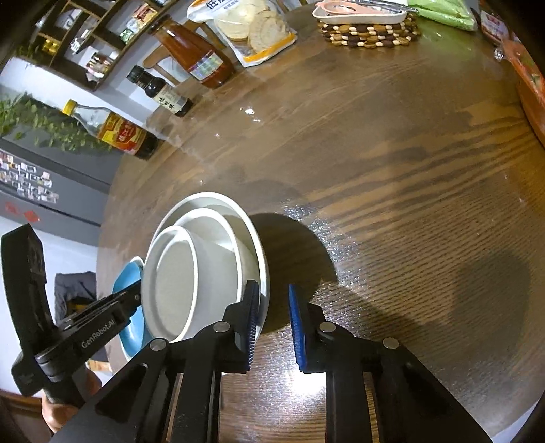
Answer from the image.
Seen from the camera, the spot at (220, 259) lies at a depth of 0.13 meters.
In this photo, of the spot at (175, 265) and the spot at (294, 176), the more distant one is the spot at (294, 176).
The photo places the spot at (409, 184) at a depth of 0.13 meters.
The direct distance between the spot at (175, 265) and the spot at (294, 176) works out to 0.13 meters.
The spot at (301, 376) sits 0.14 meters from the camera.
